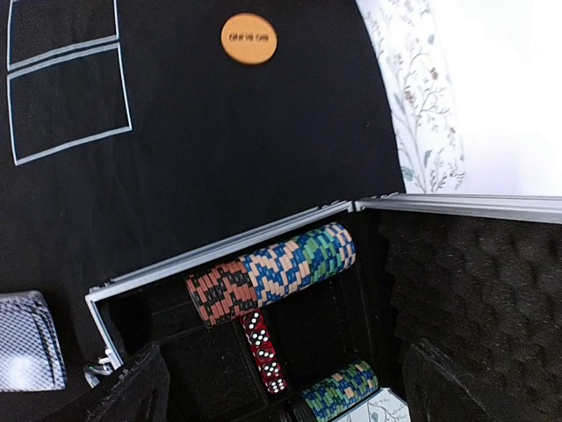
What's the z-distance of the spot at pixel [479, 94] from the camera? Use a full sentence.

The estimated depth of the spot at pixel [479, 94] from the camera is 0.315m.

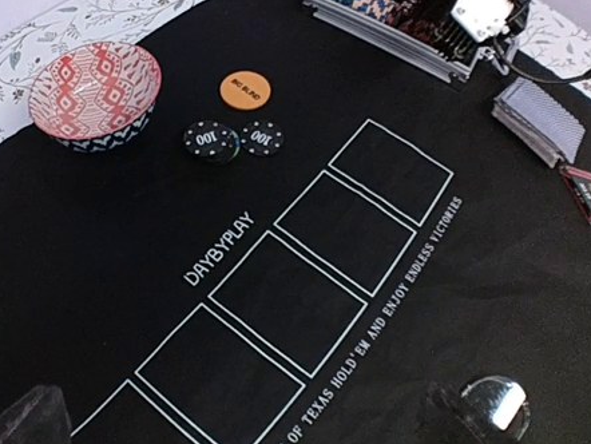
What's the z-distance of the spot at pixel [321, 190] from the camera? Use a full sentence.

The estimated depth of the spot at pixel [321, 190] from the camera is 0.379m.

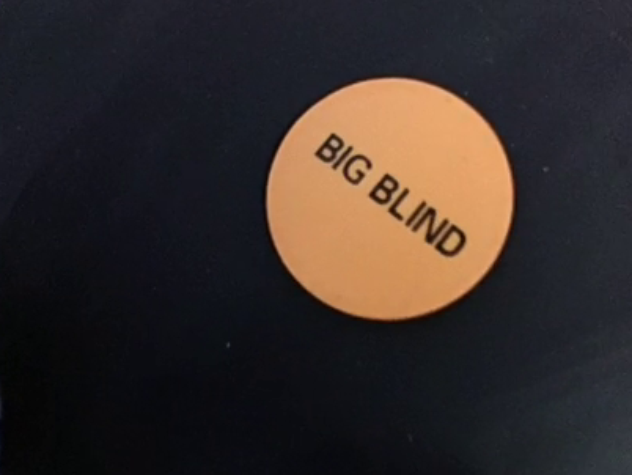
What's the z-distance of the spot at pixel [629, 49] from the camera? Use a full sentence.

The estimated depth of the spot at pixel [629, 49] from the camera is 0.099m.

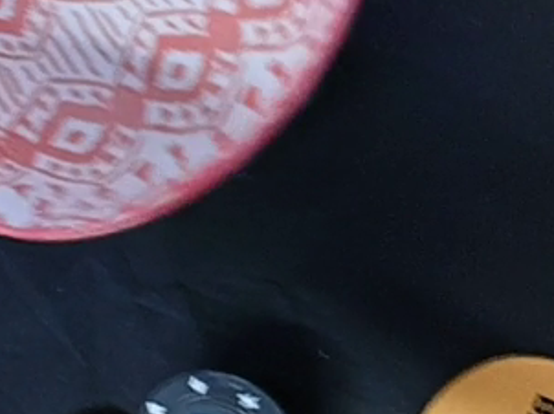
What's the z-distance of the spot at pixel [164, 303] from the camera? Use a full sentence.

The estimated depth of the spot at pixel [164, 303] from the camera is 0.154m.

